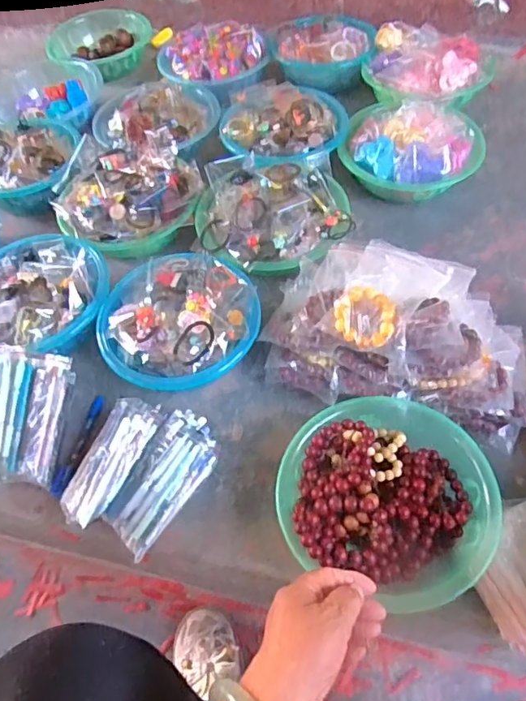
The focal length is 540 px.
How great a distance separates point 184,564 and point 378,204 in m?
0.670

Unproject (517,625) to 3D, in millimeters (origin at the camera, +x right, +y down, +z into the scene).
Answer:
(268, 291, 563)

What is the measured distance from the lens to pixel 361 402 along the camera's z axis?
66.7 cm

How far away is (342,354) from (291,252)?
0.201m

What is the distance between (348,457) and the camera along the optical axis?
618 mm

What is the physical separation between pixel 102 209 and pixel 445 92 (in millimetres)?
644

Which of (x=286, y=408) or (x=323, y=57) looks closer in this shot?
(x=286, y=408)

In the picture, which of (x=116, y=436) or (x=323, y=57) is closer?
(x=116, y=436)

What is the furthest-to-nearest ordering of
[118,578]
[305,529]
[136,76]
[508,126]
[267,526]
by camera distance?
[136,76], [508,126], [118,578], [267,526], [305,529]

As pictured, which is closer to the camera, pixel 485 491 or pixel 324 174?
pixel 485 491

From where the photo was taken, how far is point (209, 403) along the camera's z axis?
0.753 metres

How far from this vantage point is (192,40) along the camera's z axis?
1130mm

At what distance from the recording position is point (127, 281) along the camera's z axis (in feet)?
2.585

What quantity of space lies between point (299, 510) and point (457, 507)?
181 mm

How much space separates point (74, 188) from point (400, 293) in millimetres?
556

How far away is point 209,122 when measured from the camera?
1031 mm

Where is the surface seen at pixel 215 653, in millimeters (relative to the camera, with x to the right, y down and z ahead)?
(-62, 395, 686)

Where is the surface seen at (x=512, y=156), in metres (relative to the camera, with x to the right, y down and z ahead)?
(0.455, -0.352, 1.006)

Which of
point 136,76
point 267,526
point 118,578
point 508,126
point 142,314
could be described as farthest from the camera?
point 136,76

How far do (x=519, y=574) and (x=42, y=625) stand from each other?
652 mm

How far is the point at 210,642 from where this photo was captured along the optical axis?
702 mm

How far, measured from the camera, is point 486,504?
0.593 metres

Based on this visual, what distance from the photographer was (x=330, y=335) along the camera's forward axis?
27.35 inches
